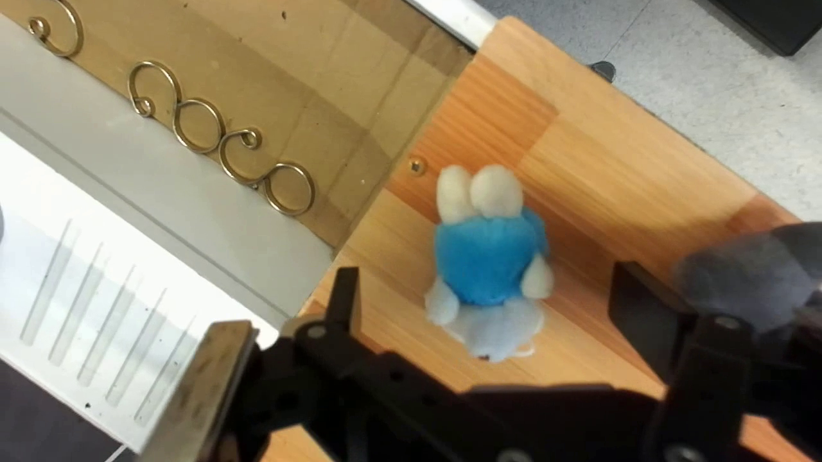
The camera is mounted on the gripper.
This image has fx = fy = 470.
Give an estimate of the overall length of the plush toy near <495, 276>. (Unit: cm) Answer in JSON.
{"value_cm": 7}
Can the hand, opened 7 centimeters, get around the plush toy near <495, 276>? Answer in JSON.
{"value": true}
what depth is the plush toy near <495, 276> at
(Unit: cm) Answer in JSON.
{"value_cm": 17}
